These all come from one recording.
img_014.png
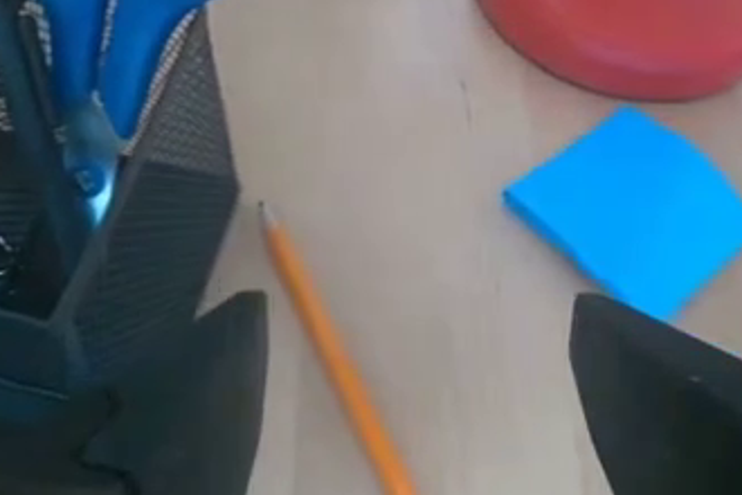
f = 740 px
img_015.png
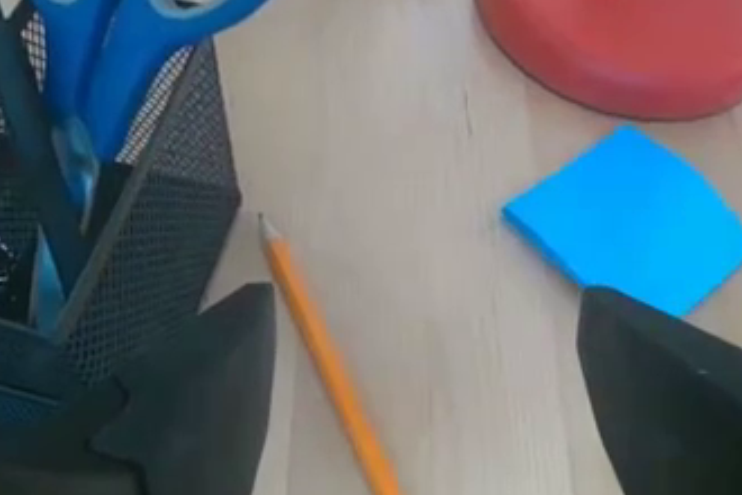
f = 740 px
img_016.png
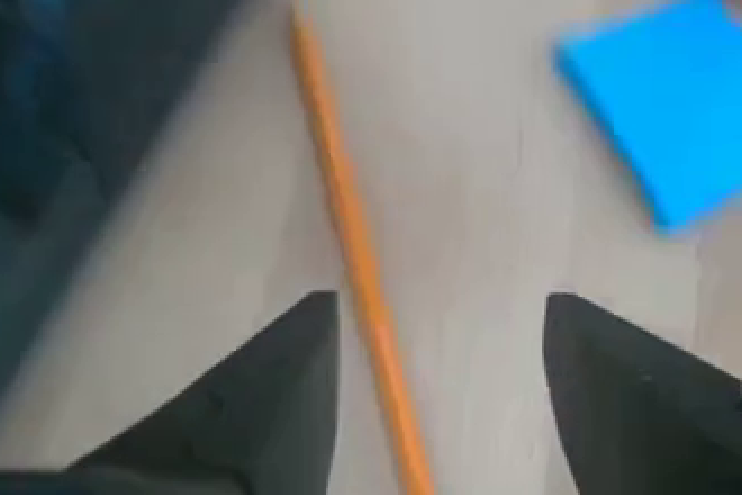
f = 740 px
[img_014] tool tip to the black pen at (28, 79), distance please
~14 centimetres.
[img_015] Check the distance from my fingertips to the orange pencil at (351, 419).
~15 centimetres.
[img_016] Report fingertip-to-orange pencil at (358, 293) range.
~11 centimetres.
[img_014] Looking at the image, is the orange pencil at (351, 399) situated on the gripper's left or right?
Left.
